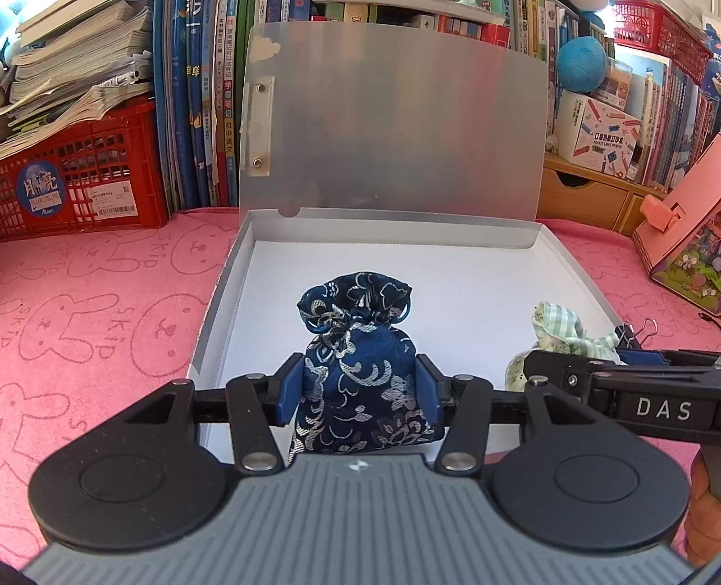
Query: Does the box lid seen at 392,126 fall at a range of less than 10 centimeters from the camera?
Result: no
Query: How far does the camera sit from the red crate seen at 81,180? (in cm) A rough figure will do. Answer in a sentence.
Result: The photo places the red crate seen at 81,180 at a depth of 27 centimeters.
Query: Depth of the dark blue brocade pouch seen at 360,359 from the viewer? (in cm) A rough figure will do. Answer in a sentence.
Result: The distance from the camera to the dark blue brocade pouch seen at 360,359 comes out to 13 centimeters.
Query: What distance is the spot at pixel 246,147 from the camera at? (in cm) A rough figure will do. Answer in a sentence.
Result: Seen from the camera, the spot at pixel 246,147 lies at a depth of 29 centimeters.
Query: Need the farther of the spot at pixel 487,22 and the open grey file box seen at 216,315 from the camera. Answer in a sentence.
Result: Looking at the spot at pixel 487,22 and the open grey file box seen at 216,315, the one further back is the spot at pixel 487,22.
